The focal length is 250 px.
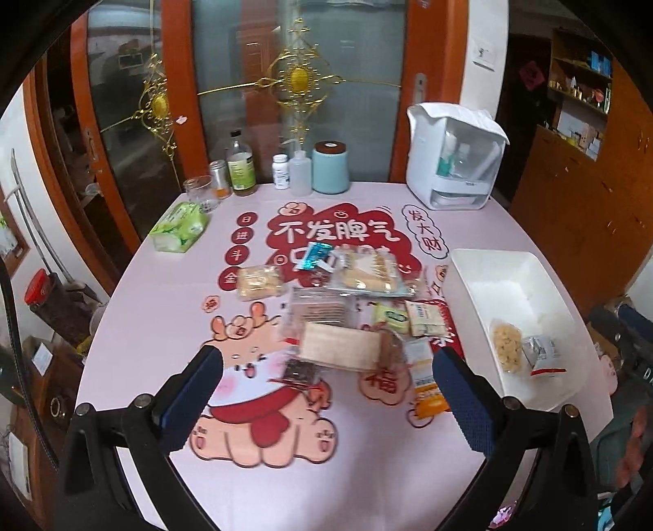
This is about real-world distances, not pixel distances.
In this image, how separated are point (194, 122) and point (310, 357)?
713 millimetres

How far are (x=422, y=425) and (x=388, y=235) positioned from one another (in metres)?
0.414

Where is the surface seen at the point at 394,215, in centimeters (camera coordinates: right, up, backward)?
(18.2, 16.2, -62.6)

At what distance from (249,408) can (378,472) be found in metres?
0.196

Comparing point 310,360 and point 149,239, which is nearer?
point 310,360

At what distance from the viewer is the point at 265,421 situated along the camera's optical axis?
0.293 meters

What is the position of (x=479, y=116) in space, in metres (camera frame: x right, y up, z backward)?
(0.417, 0.432, -0.475)

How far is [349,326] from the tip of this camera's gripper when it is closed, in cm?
24.8

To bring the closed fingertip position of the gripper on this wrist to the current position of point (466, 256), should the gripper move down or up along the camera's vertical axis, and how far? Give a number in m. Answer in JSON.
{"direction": "up", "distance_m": 0.074}

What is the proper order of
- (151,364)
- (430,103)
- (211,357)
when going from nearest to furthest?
(211,357) → (151,364) → (430,103)

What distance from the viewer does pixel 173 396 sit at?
0.224 feet

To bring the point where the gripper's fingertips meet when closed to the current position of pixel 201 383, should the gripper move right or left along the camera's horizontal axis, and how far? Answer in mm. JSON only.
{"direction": "left", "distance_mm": 49}

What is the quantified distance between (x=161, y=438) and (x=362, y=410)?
0.304 metres

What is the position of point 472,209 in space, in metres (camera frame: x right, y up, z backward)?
(0.468, 0.214, -0.673)

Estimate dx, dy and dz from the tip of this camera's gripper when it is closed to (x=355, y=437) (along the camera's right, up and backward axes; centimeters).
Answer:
(4.1, -17.6, -15.1)

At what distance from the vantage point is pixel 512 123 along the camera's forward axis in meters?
1.862

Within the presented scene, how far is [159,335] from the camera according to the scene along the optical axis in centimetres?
37.3

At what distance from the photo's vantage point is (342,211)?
62.9 centimetres

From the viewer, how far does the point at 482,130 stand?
0.484 m

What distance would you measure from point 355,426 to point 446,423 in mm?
134

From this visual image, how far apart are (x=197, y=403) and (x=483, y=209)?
34.34 inches

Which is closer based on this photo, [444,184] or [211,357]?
[211,357]

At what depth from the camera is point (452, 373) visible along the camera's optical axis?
0.284ft

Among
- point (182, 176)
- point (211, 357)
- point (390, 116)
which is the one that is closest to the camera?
point (211, 357)

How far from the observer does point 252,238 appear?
552 mm

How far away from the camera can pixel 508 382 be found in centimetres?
31.2
